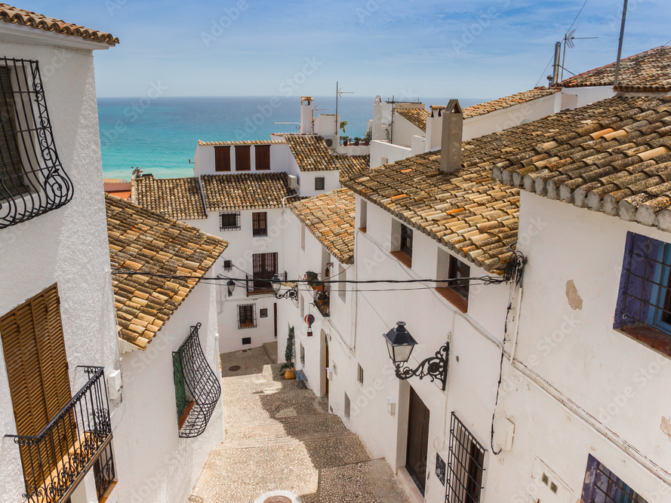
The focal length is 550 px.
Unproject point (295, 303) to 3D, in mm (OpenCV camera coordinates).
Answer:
(-1463, 1901, 20219)

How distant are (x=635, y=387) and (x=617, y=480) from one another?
1200mm

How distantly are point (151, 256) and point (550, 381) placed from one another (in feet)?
22.2

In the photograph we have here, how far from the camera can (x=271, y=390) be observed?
19.8m

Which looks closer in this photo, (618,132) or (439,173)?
(618,132)

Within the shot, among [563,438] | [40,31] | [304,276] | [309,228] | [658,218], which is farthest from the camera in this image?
[304,276]

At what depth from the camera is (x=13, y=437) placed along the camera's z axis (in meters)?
4.99

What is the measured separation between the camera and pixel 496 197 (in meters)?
8.27

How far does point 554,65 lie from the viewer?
54.4 ft

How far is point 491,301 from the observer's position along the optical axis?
7064mm

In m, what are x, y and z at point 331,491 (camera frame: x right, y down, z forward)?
(-0.07, 4.55, 10.51)

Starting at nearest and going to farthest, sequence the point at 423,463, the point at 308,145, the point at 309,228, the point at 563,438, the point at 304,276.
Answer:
the point at 563,438 → the point at 423,463 → the point at 309,228 → the point at 304,276 → the point at 308,145

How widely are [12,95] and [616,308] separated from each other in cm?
579

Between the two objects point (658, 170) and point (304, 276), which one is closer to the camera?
point (658, 170)

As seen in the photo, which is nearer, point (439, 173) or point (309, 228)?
point (439, 173)

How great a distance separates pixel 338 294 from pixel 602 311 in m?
9.64

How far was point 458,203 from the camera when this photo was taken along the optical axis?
27.2ft

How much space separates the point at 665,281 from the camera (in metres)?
4.82

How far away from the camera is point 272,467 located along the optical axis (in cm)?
1224

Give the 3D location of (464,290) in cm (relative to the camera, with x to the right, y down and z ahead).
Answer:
(191, 58, 825)

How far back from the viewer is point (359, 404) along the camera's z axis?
43.7 ft

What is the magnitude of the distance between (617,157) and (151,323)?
6421 mm

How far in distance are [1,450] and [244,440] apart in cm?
1003
